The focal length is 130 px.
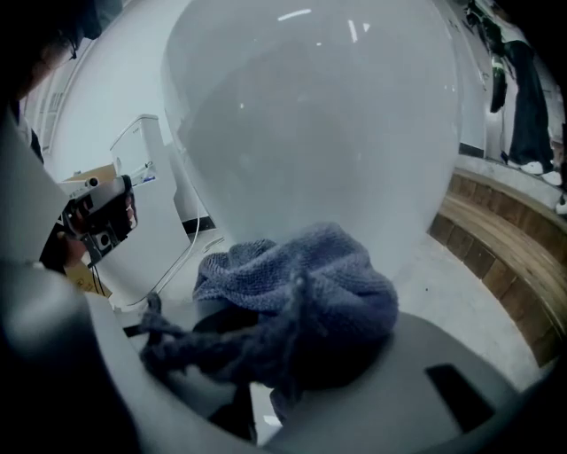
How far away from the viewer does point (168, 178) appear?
1.716 feet

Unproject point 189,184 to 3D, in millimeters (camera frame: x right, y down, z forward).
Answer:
(-566, -228, 647)

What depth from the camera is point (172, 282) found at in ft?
1.370

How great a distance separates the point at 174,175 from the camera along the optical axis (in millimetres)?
610

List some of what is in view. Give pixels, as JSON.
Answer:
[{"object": "cloth", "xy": [301, 293]}]

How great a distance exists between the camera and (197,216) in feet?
2.436

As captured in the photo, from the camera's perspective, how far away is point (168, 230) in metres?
0.522

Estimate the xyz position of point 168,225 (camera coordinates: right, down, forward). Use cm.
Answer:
(-57.9, 0.5, 52.3)

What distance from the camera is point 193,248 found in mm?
613

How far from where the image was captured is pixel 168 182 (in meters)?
0.524

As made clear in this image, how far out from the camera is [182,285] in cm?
40.0

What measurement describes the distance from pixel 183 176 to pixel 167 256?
1.459ft
